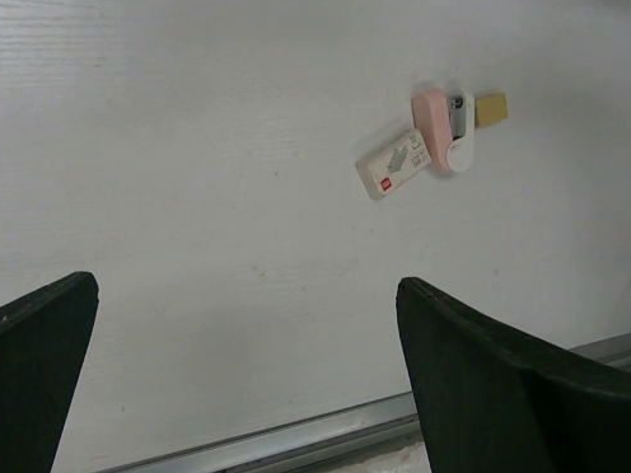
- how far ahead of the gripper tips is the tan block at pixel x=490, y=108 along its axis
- 25.0cm
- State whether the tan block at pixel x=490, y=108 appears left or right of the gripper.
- right
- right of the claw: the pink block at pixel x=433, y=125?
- yep
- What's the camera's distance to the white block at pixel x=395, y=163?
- 37.1cm
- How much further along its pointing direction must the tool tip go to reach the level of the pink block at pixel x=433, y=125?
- 21.4cm
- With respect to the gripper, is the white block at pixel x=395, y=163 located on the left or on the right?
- right
